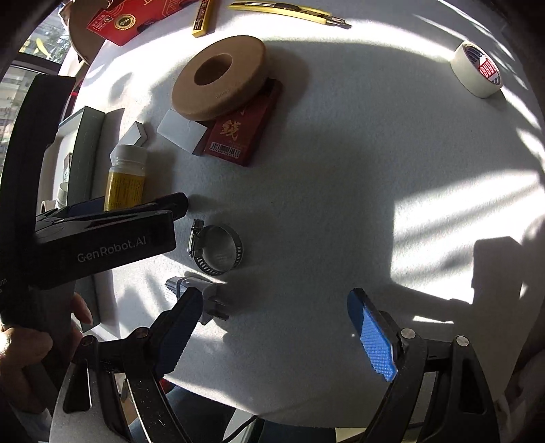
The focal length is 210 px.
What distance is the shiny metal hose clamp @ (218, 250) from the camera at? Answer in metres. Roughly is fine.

0.15m

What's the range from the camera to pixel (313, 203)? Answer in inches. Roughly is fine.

5in

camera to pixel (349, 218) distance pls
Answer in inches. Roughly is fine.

5in

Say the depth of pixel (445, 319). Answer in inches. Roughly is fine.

5in

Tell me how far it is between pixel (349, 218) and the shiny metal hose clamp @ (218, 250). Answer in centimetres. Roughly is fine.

9cm

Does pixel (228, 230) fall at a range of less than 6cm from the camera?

No

